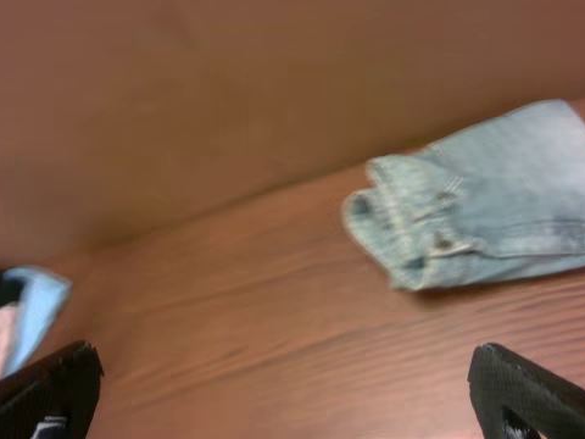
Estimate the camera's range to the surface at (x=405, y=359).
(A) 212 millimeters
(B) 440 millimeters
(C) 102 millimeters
(B)
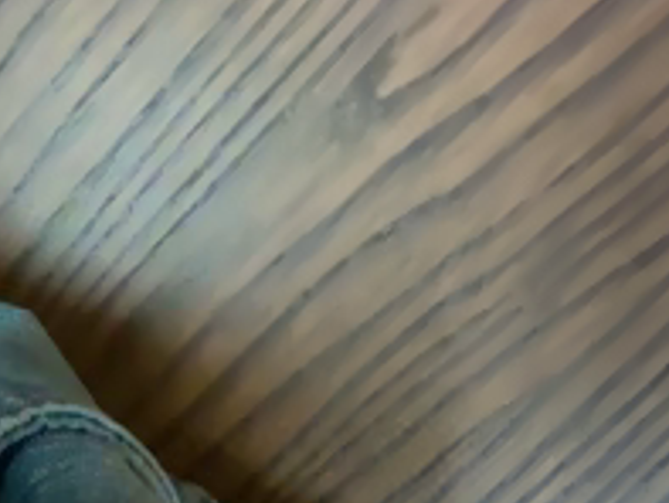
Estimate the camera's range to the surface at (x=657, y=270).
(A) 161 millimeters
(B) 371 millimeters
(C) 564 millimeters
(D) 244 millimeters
(D)
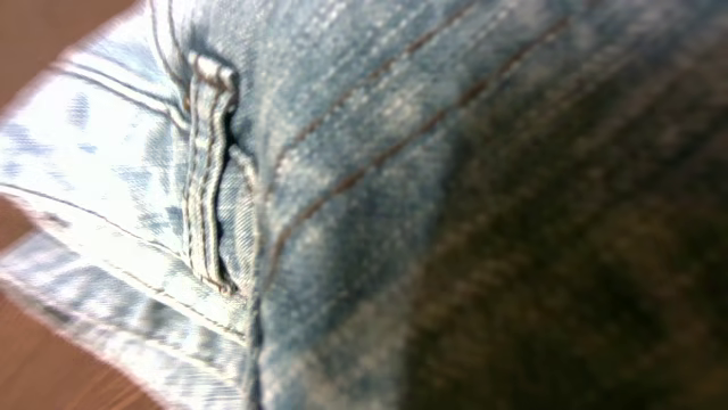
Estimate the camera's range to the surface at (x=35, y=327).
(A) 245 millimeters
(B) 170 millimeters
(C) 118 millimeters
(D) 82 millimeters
(A)
